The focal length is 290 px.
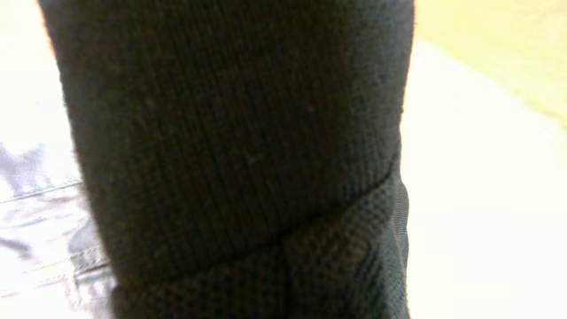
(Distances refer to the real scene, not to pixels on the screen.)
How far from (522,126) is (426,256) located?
0.227 metres

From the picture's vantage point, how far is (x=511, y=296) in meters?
0.321

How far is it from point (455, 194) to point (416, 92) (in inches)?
5.26

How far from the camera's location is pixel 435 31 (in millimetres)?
350

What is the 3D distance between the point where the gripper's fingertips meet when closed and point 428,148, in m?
0.311

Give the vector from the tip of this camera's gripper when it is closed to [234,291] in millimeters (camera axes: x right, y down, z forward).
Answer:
(-9, -7, -37)

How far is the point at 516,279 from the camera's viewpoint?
0.326m

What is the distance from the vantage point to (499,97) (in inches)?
15.02

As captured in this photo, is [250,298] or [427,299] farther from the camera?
[427,299]

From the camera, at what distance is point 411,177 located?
13.20 inches

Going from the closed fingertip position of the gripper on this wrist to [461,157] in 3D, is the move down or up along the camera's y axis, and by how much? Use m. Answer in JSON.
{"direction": "up", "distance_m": 0.037}

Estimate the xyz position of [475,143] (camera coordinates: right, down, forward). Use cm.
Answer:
(24.0, -2.1, 36.0)

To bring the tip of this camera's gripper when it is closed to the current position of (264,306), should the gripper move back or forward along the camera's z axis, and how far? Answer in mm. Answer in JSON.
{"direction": "back", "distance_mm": 37}

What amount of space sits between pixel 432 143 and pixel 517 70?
0.132 m

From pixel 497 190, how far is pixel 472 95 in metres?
0.126

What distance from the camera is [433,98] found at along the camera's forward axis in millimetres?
365

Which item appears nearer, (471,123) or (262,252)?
(262,252)

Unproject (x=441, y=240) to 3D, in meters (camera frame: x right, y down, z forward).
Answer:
(0.177, 0.091, 0.323)

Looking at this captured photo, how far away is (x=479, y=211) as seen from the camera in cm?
33.9

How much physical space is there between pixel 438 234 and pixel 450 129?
131 mm

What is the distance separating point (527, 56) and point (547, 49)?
0.018 m

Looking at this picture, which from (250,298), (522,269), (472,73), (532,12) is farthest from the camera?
(472,73)

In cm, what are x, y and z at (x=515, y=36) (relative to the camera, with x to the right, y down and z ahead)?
(24.9, -13.3, 30.7)

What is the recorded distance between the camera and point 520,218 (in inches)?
13.59

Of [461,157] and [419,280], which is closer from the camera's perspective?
[419,280]

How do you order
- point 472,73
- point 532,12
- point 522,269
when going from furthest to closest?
1. point 472,73
2. point 522,269
3. point 532,12

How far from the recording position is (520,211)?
0.347 metres
